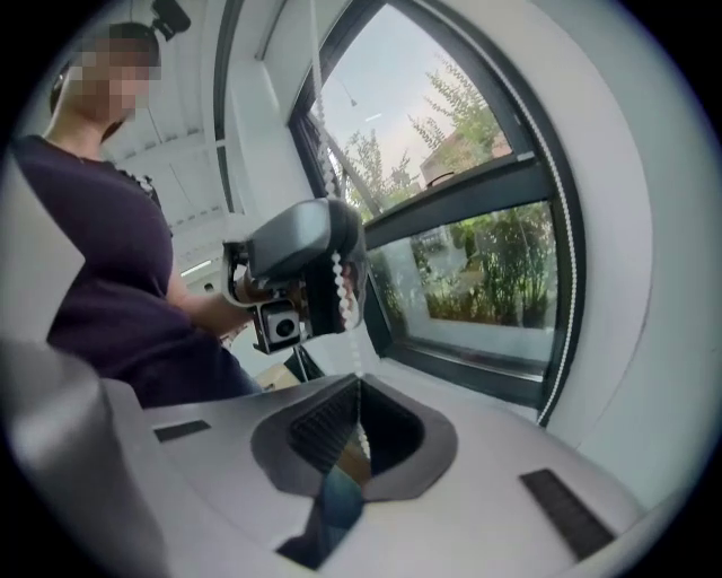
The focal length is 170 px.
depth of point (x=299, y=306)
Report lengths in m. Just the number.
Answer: 0.158
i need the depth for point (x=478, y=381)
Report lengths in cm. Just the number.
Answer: 50.2
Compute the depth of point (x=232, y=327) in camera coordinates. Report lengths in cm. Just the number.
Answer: 20.4
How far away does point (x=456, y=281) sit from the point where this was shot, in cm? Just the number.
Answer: 61.4
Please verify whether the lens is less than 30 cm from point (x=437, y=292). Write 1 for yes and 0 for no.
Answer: 0
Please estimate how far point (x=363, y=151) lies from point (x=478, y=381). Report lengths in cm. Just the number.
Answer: 103.5
